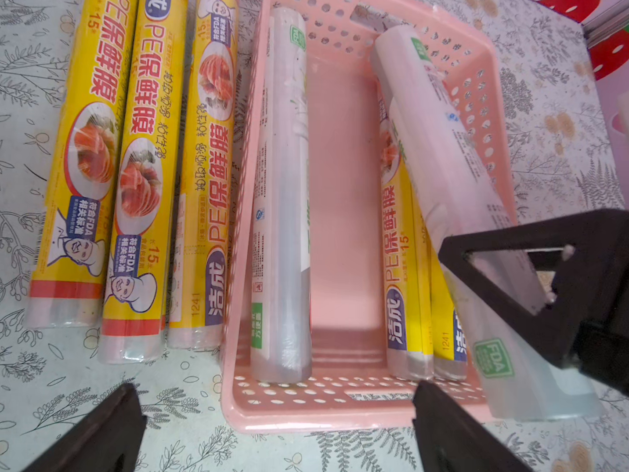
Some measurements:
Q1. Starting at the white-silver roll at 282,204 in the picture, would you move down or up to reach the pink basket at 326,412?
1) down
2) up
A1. 1)

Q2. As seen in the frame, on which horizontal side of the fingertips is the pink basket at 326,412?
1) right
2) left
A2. 1)

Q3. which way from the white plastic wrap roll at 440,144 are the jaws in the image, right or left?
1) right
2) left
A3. 2)

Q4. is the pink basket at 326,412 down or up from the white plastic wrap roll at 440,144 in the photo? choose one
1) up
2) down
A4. 2)

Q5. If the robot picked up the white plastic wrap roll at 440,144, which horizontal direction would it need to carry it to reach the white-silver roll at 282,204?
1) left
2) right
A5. 1)

